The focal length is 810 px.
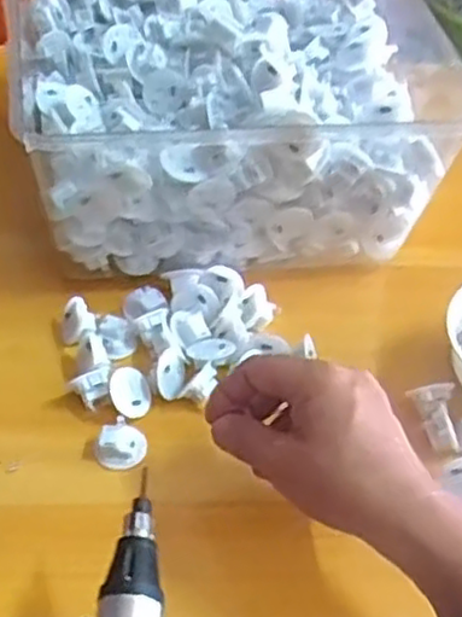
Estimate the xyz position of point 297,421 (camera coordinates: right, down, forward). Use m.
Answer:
(0.034, 0.059, 0.417)

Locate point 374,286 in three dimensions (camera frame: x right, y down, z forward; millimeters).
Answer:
(113, -16, 654)

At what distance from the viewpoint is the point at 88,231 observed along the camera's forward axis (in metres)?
0.541

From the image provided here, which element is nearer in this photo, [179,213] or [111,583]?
[111,583]

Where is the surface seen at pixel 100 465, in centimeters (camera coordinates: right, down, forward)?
(-8.1, 9.7, 49.1)

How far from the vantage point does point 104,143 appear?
54.6 cm

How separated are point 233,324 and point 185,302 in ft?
0.125

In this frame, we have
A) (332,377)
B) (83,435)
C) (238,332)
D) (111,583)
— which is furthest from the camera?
(238,332)

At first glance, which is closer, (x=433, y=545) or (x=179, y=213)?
(x=433, y=545)

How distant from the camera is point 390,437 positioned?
39.9cm

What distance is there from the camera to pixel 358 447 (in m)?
0.385

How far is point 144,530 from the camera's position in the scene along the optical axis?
0.380m

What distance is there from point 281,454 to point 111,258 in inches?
9.03

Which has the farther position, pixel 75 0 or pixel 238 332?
pixel 75 0

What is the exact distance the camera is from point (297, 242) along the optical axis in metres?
0.600

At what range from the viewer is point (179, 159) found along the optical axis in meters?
0.529

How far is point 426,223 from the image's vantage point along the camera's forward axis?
72.7 cm

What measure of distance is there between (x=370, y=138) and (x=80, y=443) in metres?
0.279

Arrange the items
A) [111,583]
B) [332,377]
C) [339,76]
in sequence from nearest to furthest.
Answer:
[111,583]
[332,377]
[339,76]

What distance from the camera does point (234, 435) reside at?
1.447ft

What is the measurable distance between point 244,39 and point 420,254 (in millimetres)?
251

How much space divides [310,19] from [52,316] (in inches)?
12.47

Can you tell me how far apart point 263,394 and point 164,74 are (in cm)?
27.5
